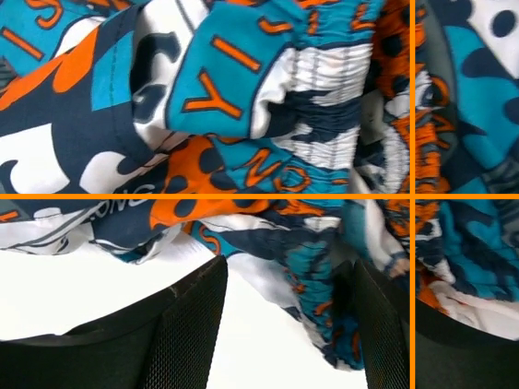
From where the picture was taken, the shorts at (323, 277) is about 14 centimeters away.
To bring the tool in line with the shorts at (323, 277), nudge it right.
